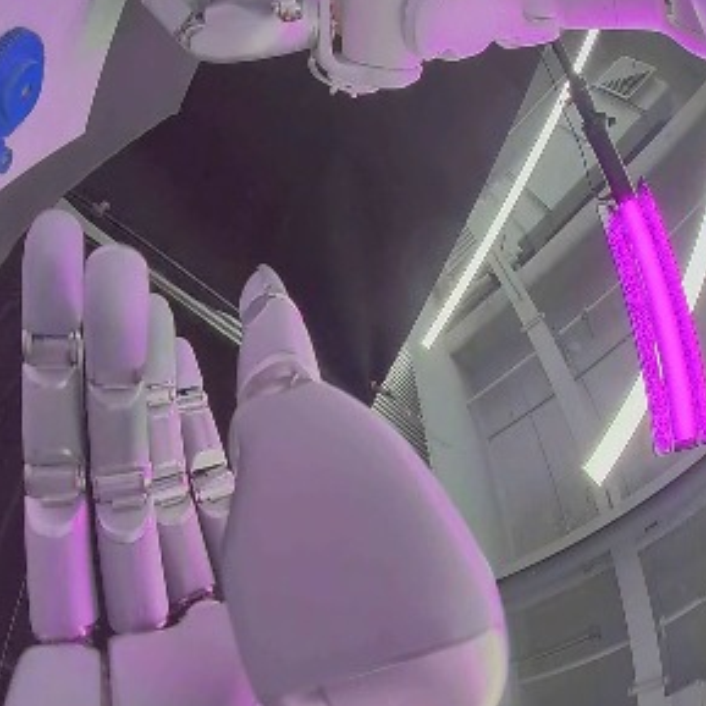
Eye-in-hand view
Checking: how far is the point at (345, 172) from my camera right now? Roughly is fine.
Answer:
46 inches
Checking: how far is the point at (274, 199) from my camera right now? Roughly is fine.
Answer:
44 inches
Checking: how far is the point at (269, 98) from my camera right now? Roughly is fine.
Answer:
39 inches
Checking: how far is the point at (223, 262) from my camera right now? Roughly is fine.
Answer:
43 inches
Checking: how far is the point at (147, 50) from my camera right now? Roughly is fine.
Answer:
12 inches
